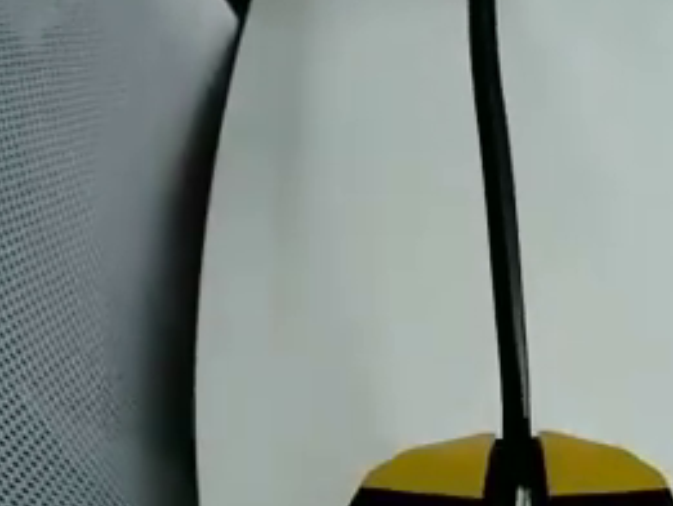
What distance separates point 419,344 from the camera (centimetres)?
22.1 cm

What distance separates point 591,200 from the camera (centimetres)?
25.2 cm

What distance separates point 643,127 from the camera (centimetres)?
27.7 cm

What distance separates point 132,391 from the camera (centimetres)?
22.7 cm

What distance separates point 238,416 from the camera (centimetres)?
21.1 cm

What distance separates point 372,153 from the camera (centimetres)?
28.2 cm

